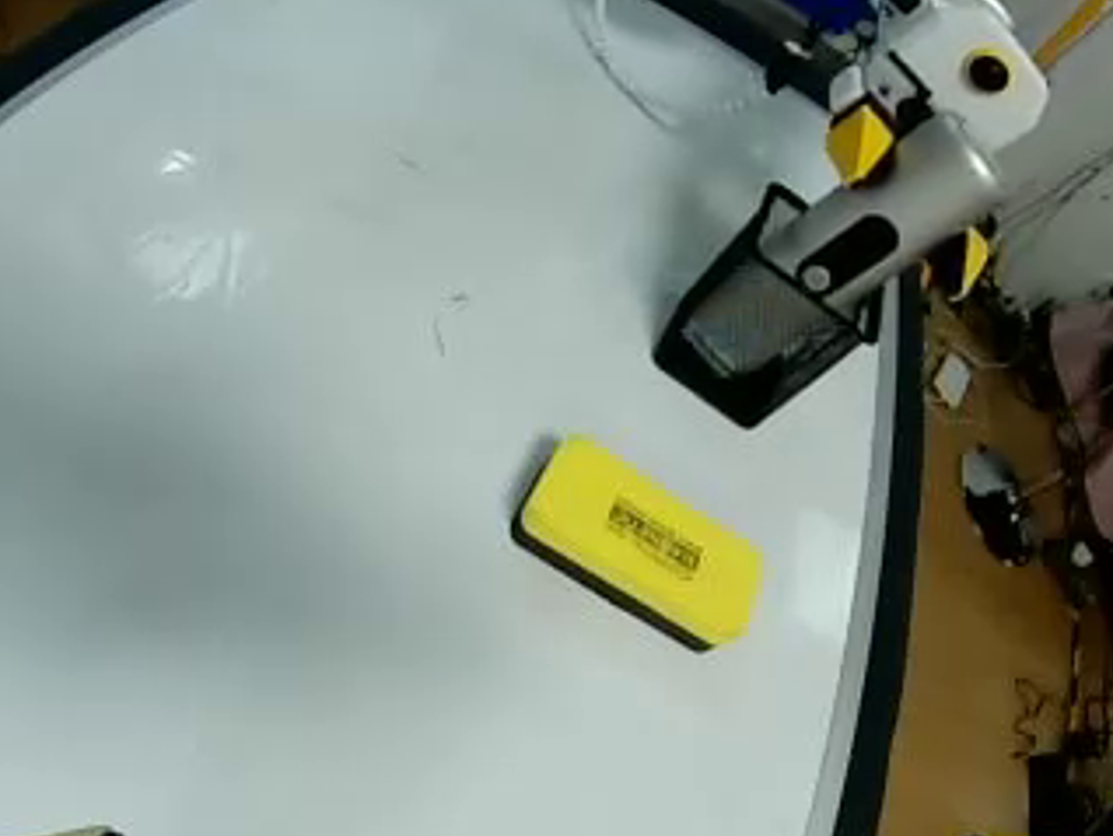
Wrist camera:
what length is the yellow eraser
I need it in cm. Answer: approximately 11.3 cm
